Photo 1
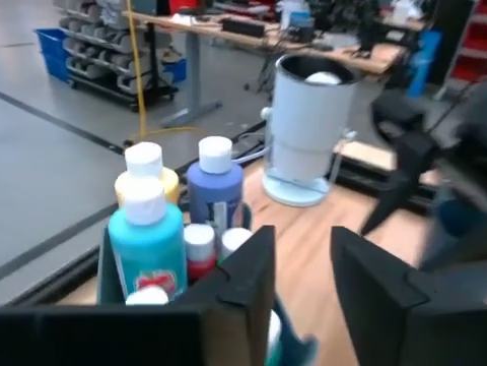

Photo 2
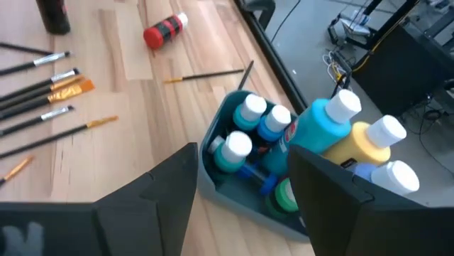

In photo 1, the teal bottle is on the left.
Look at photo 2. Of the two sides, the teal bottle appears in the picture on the right.
